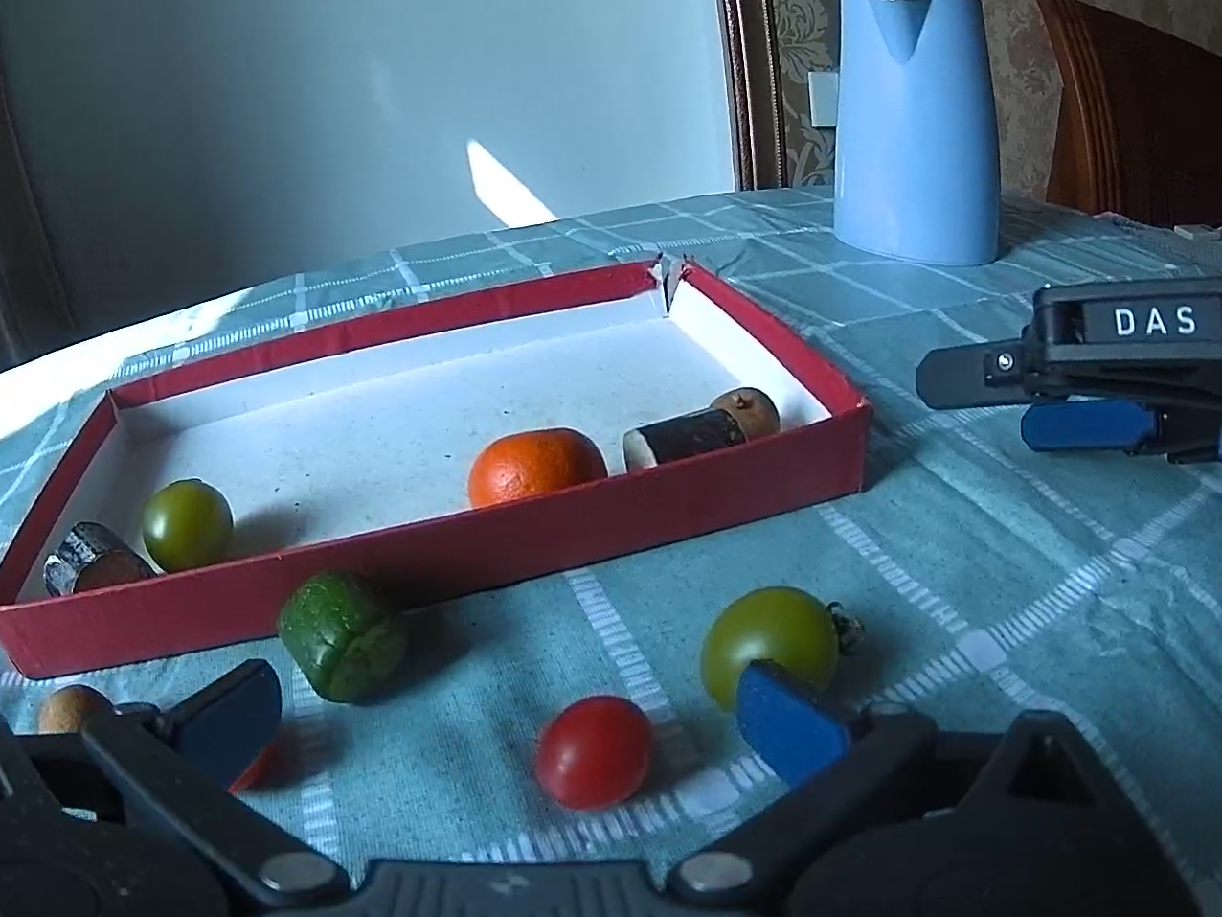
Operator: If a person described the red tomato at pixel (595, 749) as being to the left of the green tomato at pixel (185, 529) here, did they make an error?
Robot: yes
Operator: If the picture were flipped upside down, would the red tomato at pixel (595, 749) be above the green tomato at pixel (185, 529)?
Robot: yes
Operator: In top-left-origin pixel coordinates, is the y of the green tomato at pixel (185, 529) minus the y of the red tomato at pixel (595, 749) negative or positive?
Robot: negative
